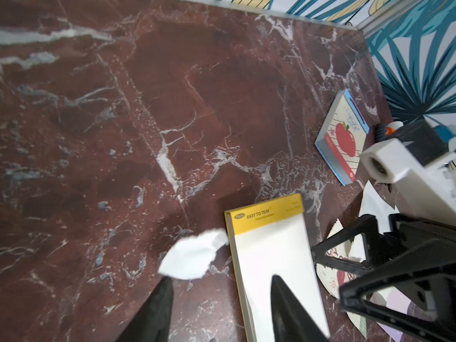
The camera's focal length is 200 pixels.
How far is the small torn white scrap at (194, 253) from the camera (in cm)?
18.5
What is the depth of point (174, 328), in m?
0.155
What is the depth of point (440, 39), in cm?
48.4
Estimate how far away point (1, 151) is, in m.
0.121
